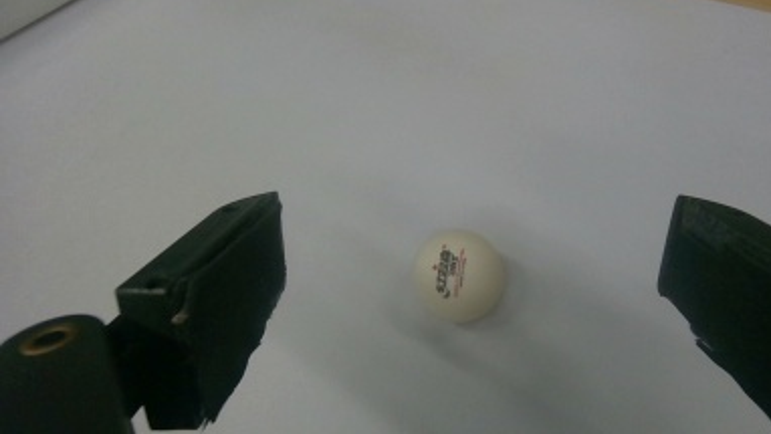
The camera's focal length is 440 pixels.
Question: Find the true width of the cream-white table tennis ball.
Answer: Around 3.7 cm.

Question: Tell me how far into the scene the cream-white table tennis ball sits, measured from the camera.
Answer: Around 17.5 cm.

